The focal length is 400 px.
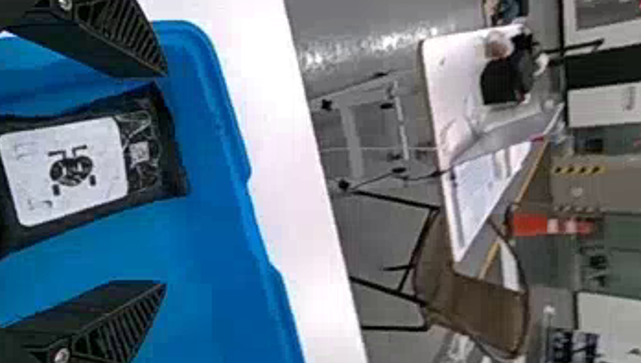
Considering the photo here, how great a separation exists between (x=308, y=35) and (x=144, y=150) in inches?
65.50

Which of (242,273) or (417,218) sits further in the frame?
(417,218)

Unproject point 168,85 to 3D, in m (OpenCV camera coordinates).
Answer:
(-0.116, -0.073, 0.298)

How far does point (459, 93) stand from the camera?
114.1 cm

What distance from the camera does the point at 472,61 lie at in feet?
4.085

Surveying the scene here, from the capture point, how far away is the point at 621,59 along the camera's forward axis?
25.190ft

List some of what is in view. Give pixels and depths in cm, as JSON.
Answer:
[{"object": "packet", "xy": [65, 172], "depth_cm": 23.8}]

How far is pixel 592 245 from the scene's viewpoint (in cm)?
873.7

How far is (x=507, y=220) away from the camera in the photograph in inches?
183.20

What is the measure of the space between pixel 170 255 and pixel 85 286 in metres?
0.070

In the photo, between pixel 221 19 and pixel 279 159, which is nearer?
pixel 221 19

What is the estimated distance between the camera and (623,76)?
7730 mm

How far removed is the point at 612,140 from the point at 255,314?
1004.6 centimetres

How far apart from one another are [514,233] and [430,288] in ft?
10.834

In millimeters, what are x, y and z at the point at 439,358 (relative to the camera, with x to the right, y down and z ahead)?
(877, 1313, 2976)

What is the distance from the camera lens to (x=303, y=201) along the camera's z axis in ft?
1.590

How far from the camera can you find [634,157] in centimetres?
674.4

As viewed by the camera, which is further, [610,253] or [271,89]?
[610,253]
